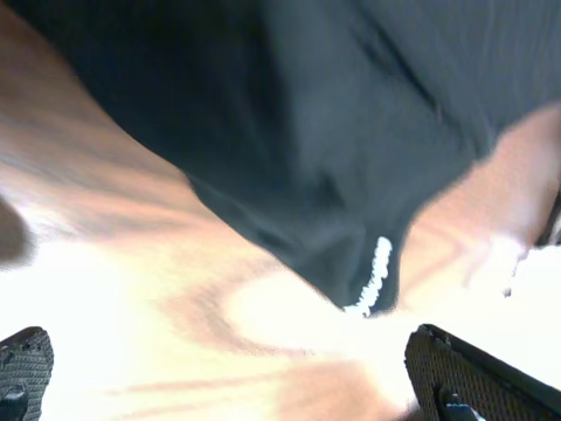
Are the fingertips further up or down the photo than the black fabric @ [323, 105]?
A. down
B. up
A.

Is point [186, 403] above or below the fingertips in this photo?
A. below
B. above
A.

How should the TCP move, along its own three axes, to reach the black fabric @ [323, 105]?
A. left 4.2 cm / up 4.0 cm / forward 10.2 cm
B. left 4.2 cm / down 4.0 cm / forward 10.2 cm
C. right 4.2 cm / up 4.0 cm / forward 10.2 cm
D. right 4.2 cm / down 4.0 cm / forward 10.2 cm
C.

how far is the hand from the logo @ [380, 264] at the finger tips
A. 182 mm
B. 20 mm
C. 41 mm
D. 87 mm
A.

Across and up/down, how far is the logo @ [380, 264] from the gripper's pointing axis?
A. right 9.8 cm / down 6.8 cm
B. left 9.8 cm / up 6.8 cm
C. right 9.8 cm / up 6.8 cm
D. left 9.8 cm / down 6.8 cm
A.

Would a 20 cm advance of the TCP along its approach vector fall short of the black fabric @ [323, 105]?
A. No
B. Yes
A.

